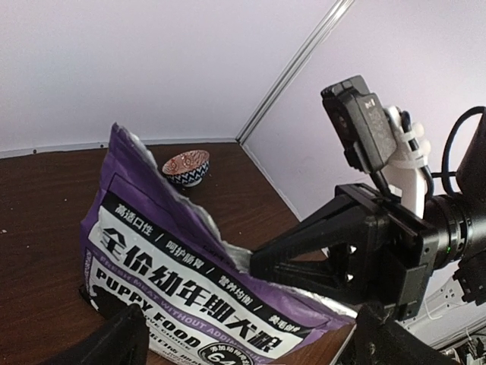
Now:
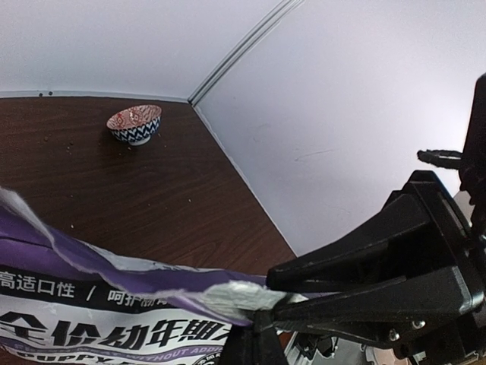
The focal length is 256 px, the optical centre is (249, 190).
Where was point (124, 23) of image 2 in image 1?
[167, 80]
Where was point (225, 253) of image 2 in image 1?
hidden
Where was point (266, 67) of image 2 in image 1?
[303, 102]
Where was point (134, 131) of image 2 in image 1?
[187, 175]
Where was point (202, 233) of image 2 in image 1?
hidden
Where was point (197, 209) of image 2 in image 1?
[247, 240]
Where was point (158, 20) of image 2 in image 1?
[197, 73]
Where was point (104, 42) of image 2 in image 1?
[152, 98]
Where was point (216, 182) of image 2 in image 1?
[265, 215]
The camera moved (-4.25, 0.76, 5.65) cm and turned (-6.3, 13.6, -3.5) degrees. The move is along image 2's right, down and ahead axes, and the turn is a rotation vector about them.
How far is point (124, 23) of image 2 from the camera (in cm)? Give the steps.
In image 1: (167, 80)
Lens distortion: too large to triangulate
Depth ≈ 40.7 cm
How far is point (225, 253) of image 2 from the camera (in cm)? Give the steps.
In image 1: hidden, so can't triangulate
Depth ≈ 53.0 cm
